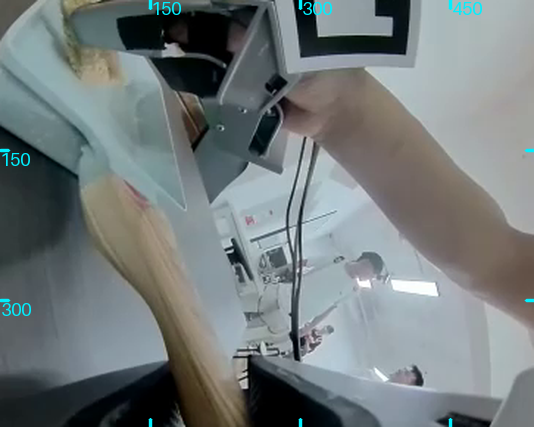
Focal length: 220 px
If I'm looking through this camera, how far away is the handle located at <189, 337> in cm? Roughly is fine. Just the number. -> 7
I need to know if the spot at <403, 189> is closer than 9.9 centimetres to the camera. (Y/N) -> N
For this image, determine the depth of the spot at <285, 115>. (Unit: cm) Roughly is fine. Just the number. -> 16
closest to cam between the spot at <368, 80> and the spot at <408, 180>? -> spot at <368, 80>
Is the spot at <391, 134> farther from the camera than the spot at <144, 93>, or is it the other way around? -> spot at <144, 93>
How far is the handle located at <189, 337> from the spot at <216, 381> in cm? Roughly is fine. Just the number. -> 2
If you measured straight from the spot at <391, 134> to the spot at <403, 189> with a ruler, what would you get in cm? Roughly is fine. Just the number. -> 4
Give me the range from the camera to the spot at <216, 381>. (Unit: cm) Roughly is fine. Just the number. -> 7
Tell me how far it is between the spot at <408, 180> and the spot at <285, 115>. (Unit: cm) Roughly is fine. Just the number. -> 10
